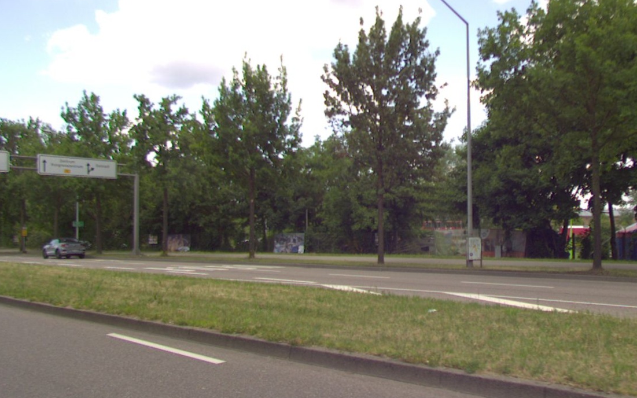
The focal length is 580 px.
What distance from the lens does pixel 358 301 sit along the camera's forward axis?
9348 millimetres

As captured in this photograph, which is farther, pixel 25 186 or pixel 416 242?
pixel 25 186

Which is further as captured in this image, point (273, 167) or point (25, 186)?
point (25, 186)

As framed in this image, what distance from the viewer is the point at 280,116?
31.5 meters

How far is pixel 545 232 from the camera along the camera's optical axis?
1319 inches

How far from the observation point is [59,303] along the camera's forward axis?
1071 centimetres

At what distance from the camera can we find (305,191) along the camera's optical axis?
1894 inches

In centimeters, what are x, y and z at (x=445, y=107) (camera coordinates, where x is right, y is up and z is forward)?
(571, 396, 2537)

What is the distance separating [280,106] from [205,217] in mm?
21546

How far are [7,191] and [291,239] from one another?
99.4 feet

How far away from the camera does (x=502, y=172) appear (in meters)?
29.5

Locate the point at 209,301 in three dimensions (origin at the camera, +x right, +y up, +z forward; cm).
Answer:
(-170, -158, 941)

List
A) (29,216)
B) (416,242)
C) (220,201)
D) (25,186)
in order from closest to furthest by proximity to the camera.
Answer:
(416,242)
(220,201)
(25,186)
(29,216)

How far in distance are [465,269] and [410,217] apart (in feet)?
70.2

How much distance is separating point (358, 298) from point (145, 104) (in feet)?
109

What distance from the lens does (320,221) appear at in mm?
42075

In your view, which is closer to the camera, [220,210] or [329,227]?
[329,227]

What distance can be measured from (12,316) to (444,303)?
719 cm

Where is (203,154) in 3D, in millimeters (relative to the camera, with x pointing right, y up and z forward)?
(-6483, 2496, 34559)

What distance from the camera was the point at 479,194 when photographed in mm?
34821

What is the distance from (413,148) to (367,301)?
16.5 m

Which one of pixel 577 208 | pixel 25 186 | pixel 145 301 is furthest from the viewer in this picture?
pixel 25 186

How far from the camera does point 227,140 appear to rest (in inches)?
1234
